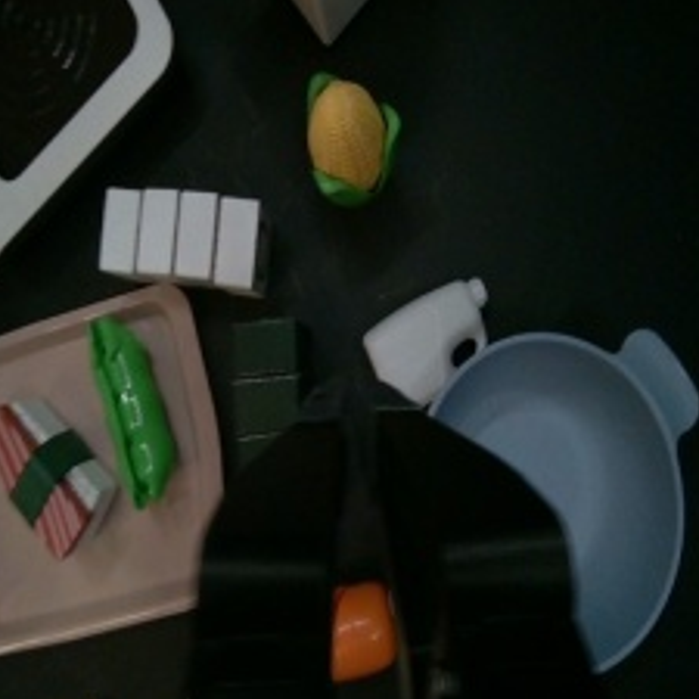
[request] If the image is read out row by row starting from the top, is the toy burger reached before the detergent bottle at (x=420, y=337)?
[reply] yes
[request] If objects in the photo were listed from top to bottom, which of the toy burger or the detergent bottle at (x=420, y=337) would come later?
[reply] the detergent bottle
